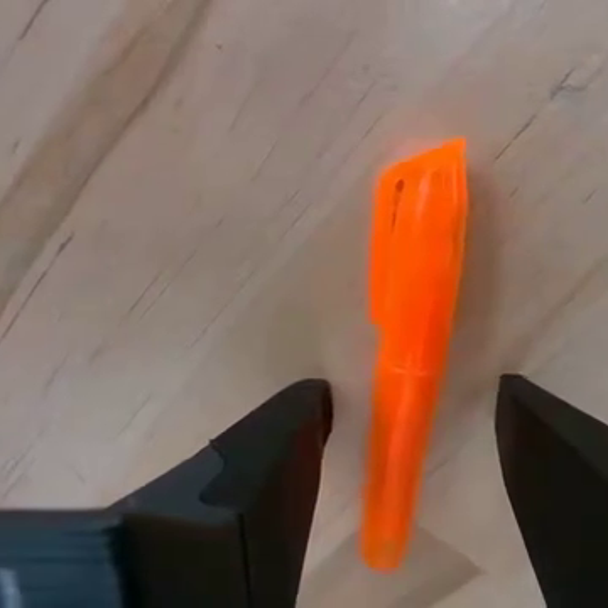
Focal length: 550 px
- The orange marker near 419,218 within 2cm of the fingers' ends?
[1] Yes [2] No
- 2
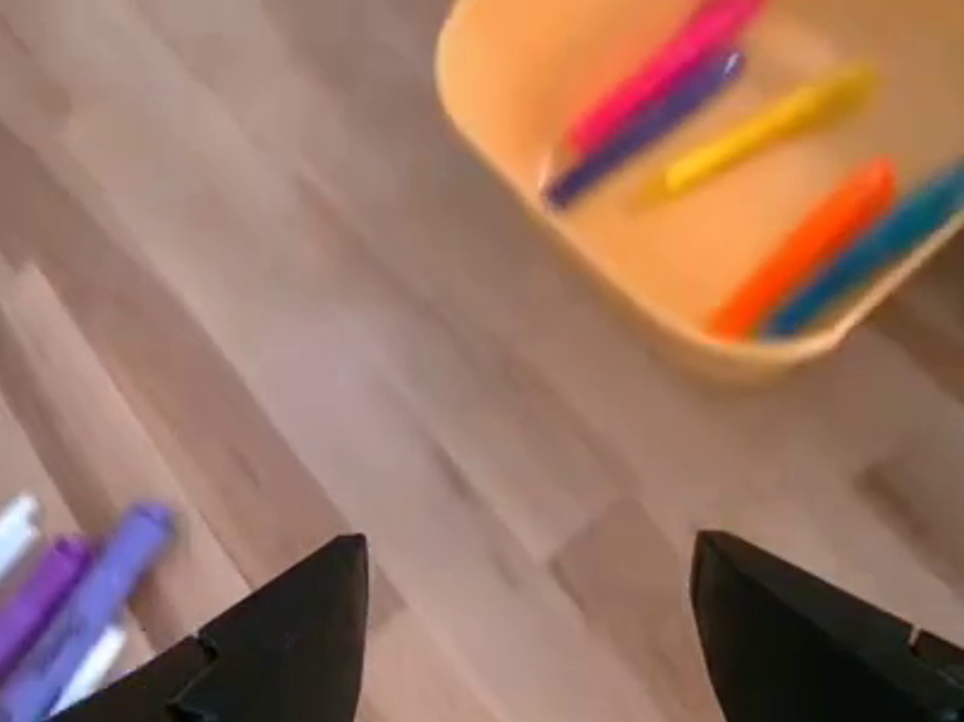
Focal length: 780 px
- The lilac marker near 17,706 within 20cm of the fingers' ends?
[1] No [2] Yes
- 1
